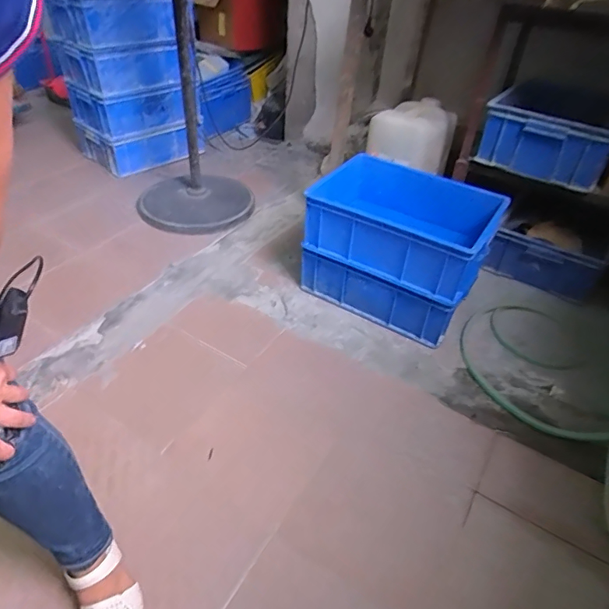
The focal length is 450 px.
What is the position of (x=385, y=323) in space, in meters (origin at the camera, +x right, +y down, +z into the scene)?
(0.240, 0.056, 1.340)

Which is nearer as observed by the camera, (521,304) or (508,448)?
(508,448)

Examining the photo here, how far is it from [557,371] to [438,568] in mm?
676

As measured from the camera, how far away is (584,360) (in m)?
1.29

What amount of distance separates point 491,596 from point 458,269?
691 mm

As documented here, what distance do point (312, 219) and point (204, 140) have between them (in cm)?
95.3

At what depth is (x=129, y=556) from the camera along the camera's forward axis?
2.846ft

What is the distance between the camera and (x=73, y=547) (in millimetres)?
692

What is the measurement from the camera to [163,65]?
2004mm

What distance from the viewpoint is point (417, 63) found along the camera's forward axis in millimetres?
1884

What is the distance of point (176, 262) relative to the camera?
1584mm

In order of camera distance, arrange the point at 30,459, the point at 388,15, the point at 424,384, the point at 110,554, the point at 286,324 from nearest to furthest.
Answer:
the point at 30,459
the point at 110,554
the point at 424,384
the point at 286,324
the point at 388,15

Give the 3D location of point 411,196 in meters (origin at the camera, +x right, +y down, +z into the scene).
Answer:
(0.336, -0.338, 1.423)

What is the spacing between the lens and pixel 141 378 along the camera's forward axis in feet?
3.79

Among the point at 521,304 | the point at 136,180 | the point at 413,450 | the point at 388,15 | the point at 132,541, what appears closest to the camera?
the point at 132,541

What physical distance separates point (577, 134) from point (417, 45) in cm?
85.4

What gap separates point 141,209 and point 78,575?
4.498 ft

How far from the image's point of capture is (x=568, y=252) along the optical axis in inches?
56.59

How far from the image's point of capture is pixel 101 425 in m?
1.05

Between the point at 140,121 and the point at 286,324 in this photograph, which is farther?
the point at 140,121

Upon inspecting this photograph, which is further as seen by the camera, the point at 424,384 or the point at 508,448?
the point at 424,384

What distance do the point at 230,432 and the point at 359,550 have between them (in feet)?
1.24

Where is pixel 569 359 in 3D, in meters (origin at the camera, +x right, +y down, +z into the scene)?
(0.758, 0.157, 1.297)
